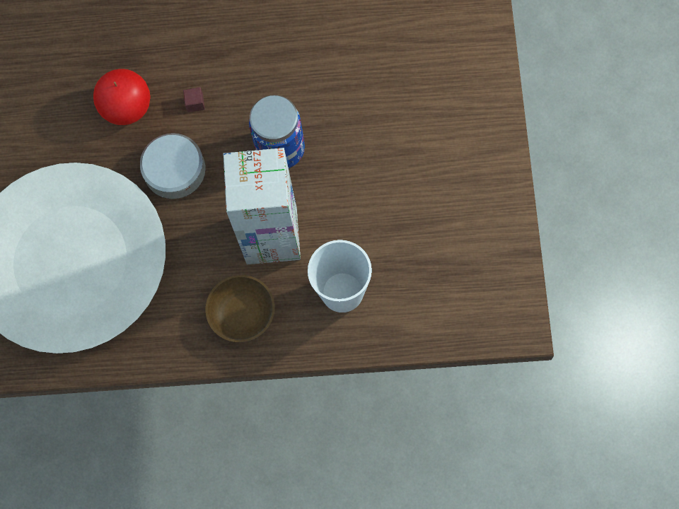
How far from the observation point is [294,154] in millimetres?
1566

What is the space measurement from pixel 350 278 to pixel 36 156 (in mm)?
471

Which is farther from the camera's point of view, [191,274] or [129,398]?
[129,398]

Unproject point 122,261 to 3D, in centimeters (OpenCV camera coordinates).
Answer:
(-29.0, 0.9, 156.8)

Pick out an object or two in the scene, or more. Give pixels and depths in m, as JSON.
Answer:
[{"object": "bowl", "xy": [240, 308], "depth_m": 1.542}, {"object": "cup", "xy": [339, 274], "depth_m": 1.551}]

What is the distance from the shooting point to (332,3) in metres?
1.68

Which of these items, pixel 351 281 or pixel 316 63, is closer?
pixel 351 281

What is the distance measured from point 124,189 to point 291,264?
24.8 cm

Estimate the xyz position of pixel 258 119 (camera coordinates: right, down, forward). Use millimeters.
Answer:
(-104, -174, 1507)

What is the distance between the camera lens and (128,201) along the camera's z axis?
158.1 cm

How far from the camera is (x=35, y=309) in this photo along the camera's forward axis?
1551 mm

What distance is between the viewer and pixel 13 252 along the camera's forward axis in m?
1.58

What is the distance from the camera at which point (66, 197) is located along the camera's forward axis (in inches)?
62.76

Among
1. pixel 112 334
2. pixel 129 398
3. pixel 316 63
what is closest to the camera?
pixel 112 334

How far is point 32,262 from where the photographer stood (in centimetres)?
157.2

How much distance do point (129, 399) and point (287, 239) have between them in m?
1.06

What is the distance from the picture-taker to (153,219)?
156.6 centimetres

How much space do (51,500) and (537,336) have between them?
1251mm
